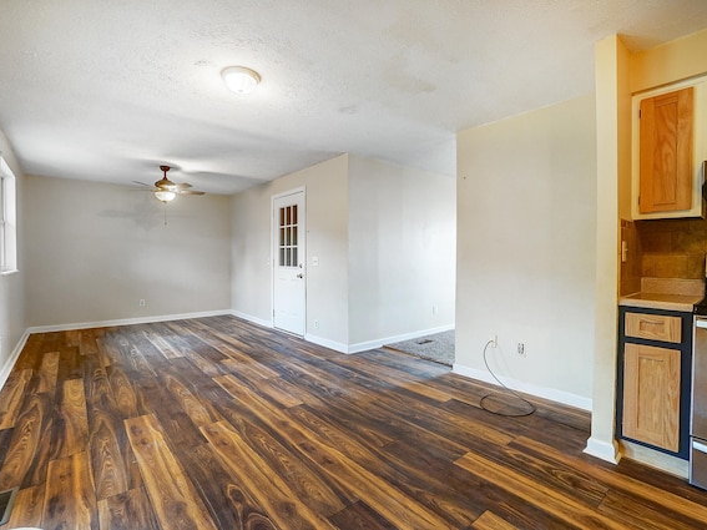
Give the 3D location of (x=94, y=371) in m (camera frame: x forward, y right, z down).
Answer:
(3.77, -2.81, 1.15)

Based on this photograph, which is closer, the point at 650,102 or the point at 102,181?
the point at 650,102

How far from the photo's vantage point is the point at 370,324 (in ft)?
15.5

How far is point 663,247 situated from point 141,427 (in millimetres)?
3975

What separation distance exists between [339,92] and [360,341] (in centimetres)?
298

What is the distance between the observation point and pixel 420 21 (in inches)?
78.3

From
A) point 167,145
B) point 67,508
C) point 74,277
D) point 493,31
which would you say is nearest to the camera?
point 67,508

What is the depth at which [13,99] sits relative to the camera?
290cm

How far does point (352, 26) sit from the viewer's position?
203 centimetres

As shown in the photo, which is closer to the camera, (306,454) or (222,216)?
(306,454)

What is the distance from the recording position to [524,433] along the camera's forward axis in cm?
248

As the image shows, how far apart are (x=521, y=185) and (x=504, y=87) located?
2.92ft

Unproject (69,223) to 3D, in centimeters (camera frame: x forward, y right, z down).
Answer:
(585, -478, -69)

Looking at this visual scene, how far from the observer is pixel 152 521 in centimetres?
162

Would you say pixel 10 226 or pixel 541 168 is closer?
pixel 541 168

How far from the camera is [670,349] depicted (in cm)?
202

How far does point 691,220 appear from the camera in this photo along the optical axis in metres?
2.38

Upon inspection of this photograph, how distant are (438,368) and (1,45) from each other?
4.38 m

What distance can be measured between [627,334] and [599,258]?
483 millimetres

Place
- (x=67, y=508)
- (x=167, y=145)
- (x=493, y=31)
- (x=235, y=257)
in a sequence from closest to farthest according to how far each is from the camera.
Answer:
(x=67, y=508) → (x=493, y=31) → (x=167, y=145) → (x=235, y=257)

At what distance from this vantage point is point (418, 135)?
12.5ft

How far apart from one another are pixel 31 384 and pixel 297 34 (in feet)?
13.0

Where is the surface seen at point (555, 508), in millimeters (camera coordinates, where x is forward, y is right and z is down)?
(1736, 990, 1193)
